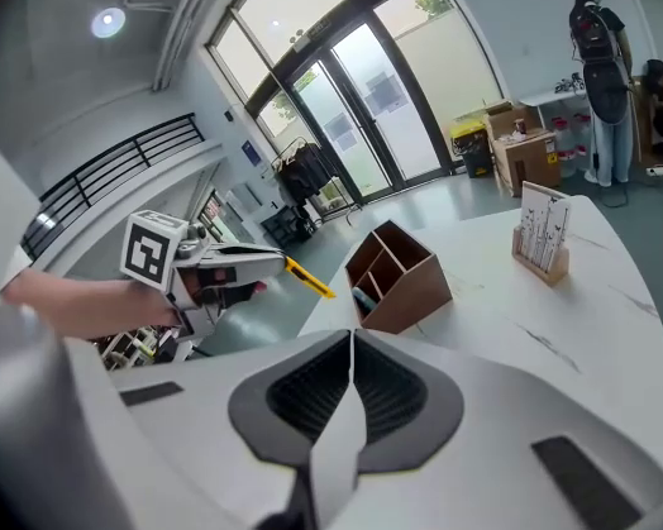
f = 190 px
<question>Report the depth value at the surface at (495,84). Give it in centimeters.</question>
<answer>Approx. 108.9 cm.</answer>
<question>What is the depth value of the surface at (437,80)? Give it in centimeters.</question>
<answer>Approx. 142.1 cm.</answer>
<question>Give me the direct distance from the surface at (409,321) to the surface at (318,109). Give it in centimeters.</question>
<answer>Approx. 325.5 cm.</answer>
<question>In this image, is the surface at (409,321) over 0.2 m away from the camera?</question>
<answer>Yes.</answer>
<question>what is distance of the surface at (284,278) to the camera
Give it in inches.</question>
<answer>Approx. 124.4 in.</answer>
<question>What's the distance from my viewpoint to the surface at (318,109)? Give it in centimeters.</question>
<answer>Approx. 239.2 cm.</answer>
